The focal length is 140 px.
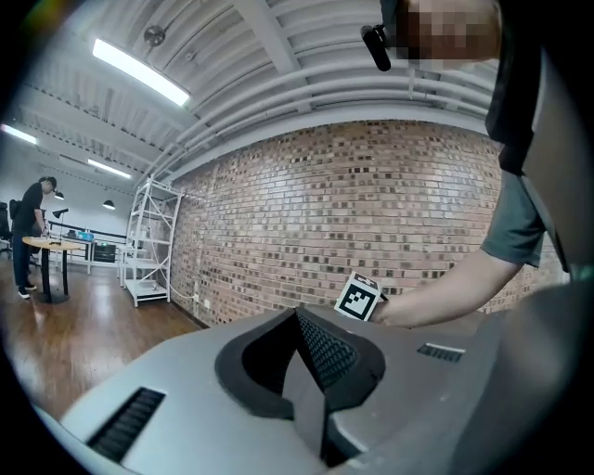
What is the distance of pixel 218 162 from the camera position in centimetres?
177.5

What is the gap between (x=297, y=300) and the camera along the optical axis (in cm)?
105.0

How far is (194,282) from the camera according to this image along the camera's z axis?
1569 millimetres

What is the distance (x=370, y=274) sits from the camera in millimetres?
889

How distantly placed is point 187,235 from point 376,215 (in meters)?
2.348

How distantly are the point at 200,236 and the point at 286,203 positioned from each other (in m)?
1.292

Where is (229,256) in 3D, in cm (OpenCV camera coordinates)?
(-69.6, 22.9, 138.0)

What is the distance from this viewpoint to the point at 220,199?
1.589 meters

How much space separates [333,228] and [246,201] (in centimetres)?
94.1

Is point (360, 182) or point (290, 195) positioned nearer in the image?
point (360, 182)

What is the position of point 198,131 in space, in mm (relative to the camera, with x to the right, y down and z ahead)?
(-1634, -1733, 1731)

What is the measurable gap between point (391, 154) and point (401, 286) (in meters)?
1.037

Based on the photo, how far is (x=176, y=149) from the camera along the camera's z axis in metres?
1.828

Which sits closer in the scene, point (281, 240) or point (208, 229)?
point (281, 240)

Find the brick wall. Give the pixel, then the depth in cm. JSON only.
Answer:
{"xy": [279, 214], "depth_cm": 123.1}

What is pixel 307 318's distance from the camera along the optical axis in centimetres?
9.3

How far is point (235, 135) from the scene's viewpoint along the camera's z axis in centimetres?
175.3

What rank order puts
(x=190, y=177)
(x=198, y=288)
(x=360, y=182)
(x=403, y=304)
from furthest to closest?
(x=190, y=177), (x=198, y=288), (x=360, y=182), (x=403, y=304)
